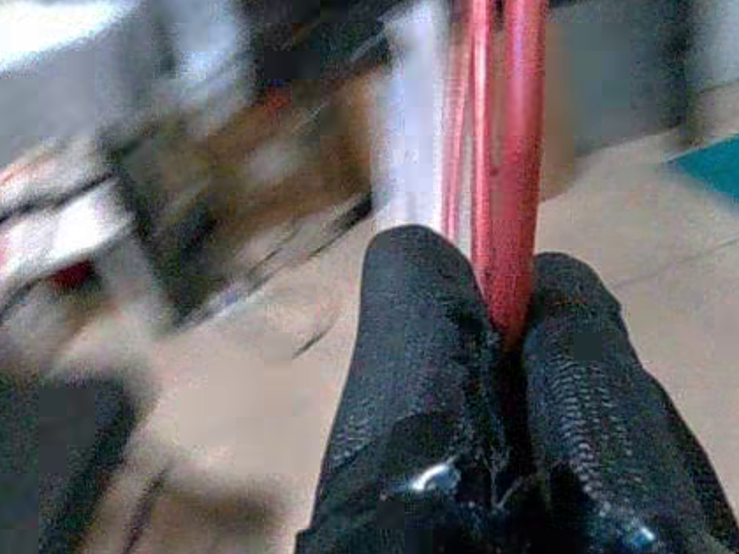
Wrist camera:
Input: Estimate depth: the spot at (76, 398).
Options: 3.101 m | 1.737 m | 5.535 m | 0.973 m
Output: 0.973 m
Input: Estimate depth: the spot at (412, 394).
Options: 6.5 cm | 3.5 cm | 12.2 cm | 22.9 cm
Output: 6.5 cm
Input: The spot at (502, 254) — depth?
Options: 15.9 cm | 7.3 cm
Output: 7.3 cm
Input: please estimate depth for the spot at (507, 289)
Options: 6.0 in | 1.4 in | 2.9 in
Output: 2.9 in
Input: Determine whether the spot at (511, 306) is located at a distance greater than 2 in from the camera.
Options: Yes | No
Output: Yes
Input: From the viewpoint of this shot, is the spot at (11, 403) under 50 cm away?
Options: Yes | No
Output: No
